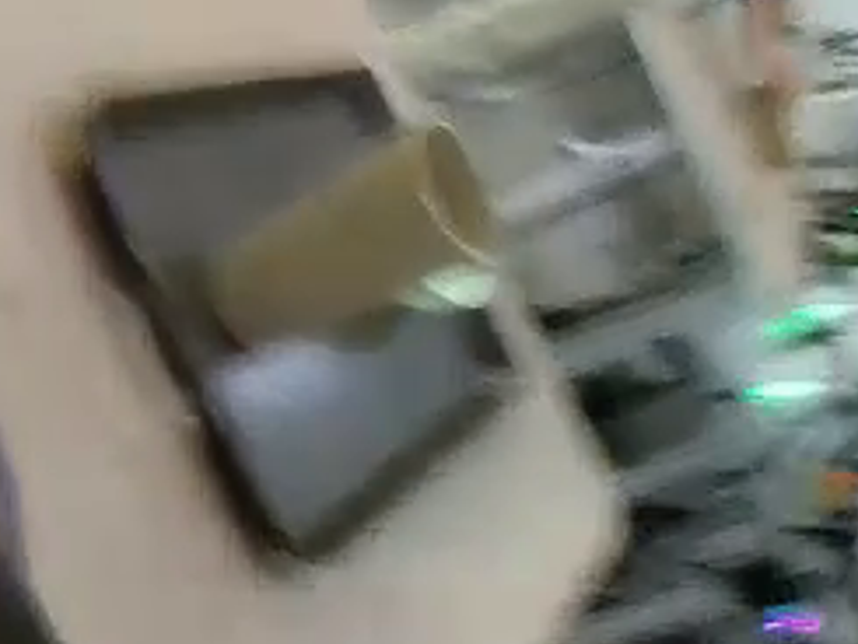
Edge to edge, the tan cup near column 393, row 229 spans 7.6 centimetres.
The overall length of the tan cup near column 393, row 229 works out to 16.3 centimetres.
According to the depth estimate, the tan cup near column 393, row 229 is 65.1 centimetres from the camera.
